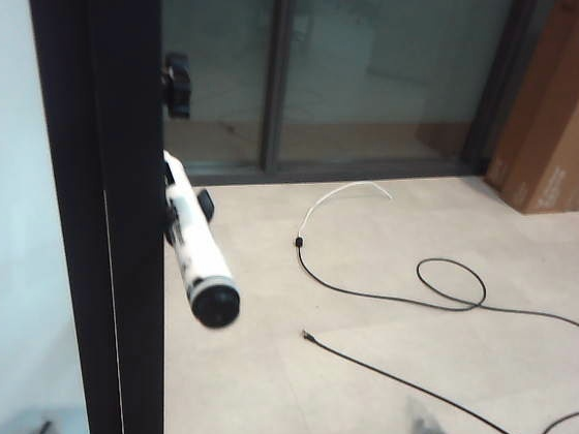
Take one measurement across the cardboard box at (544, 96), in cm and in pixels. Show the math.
True span ≈ 80.6 cm
Endpoints: (544, 26), (544, 212)
Apparent span = 212 - 26 = 186 px
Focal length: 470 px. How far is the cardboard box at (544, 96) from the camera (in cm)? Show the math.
Depth = focal length × true span / apparent span = 470 × 80.6 / 186 = 203.7 cm
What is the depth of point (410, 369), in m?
1.266
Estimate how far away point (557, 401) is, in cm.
123.3
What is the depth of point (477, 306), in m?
1.544
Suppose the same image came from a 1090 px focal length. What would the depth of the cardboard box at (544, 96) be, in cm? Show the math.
Depth = focal length × true span / apparent span = 1090 × 80.6 / 186 = 472.3 cm
